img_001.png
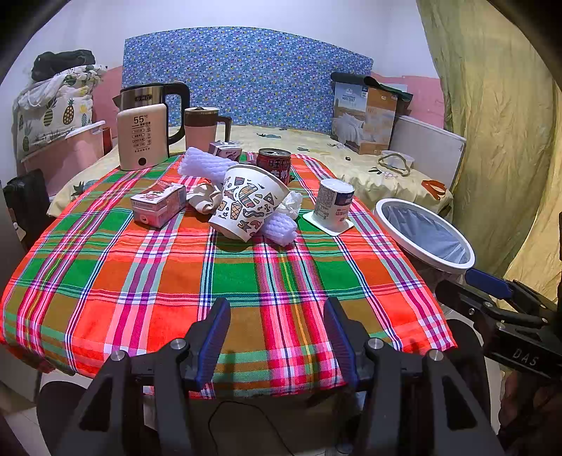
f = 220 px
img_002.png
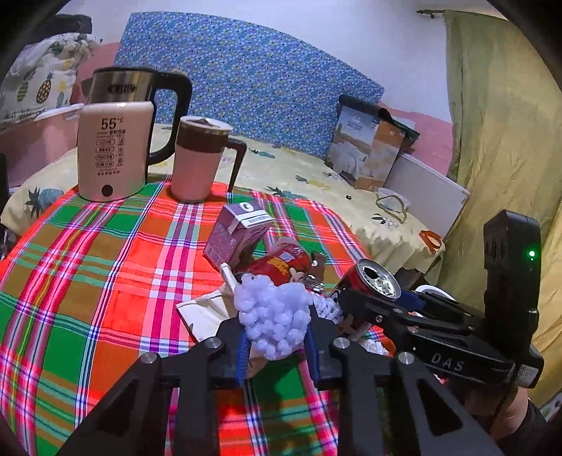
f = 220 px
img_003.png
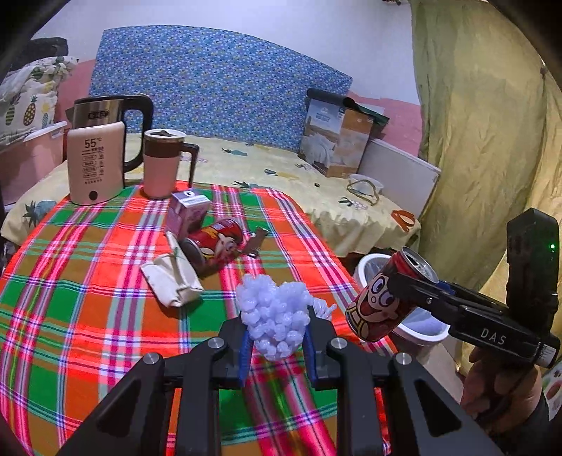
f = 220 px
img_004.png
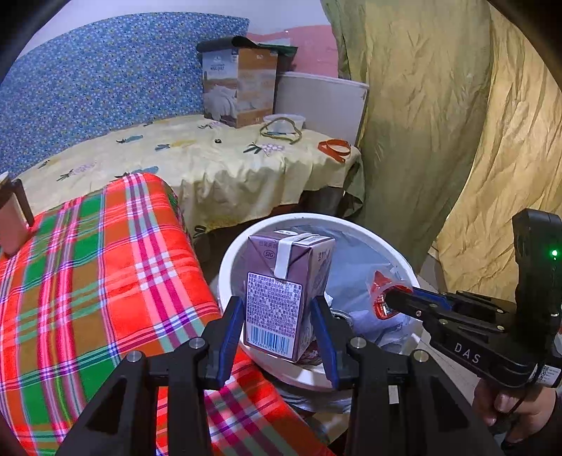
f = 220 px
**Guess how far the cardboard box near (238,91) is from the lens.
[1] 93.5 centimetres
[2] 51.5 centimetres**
1

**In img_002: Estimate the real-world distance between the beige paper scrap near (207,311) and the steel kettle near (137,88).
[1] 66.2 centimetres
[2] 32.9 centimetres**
2

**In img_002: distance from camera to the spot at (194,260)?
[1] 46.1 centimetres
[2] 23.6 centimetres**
2

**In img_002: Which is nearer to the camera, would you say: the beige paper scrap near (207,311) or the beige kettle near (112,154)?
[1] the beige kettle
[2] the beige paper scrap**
2

